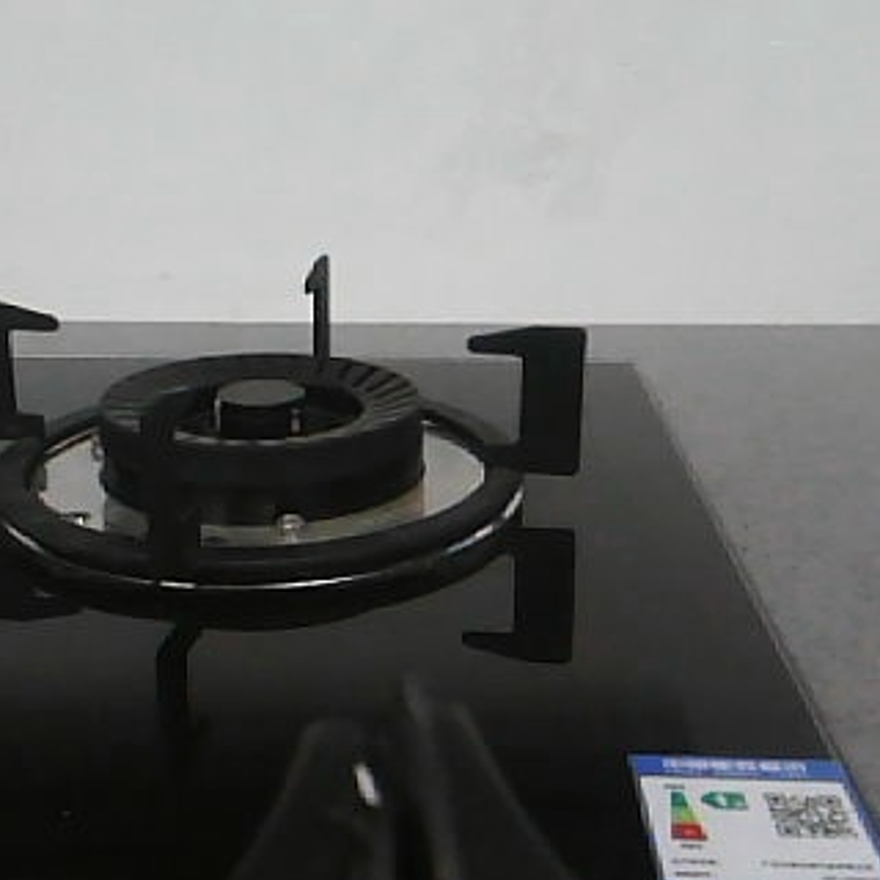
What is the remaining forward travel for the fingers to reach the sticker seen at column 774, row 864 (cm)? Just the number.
12.3
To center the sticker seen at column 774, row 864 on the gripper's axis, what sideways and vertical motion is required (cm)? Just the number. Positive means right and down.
[7.6, 9.8]
